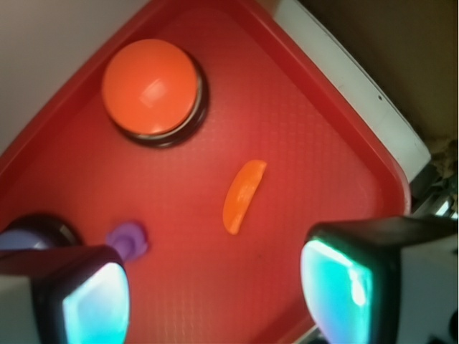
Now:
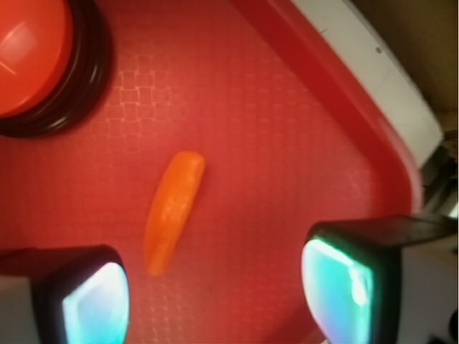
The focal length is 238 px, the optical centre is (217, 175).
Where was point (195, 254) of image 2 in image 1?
[251, 230]
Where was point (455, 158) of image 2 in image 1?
[440, 173]
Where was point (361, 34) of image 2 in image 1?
[367, 86]
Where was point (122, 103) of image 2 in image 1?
[213, 130]
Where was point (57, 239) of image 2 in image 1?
[163, 214]
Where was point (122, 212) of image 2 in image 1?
[207, 198]
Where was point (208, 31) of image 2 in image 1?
[267, 88]
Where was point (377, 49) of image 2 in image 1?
[379, 96]
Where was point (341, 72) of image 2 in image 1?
[351, 115]
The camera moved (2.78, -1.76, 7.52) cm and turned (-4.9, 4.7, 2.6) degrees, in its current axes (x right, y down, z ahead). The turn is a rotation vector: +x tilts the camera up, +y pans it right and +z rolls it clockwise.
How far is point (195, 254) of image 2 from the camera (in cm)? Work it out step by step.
Match in image 1: (251, 230)
Lens distortion: small
Corrected for the turn = (251, 230) rotated by (4.9, -4.7, -2.6) degrees = (233, 207)
Disparity in y = 207 − 254 = -47 px
Pixels from centre = 207 − 175 = 32 px
Depth = (focal length × move down − pixels from centre × move ahead) ÷ disparity = (238 × (-1.76) − 32 × 7.52) ÷ (-47) = (-418.88 − 240.64) ÷ (-47) = -659.52 ÷ (-47) = 14.0 cm
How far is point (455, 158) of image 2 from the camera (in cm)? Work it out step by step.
Match in image 1: (440, 173)
Lens distortion: too large to triangulate
Estimated depth ≈ 15.6 cm
